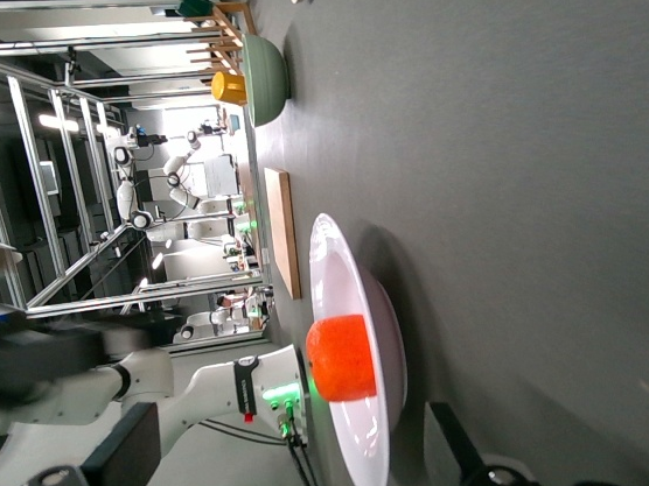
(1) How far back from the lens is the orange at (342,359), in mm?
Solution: 321
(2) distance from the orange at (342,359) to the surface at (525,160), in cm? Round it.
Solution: 20
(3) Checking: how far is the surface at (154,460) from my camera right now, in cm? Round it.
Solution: 14
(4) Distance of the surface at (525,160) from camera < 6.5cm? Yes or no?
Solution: no
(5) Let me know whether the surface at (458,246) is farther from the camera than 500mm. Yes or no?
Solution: no
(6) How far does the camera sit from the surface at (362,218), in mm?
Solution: 379
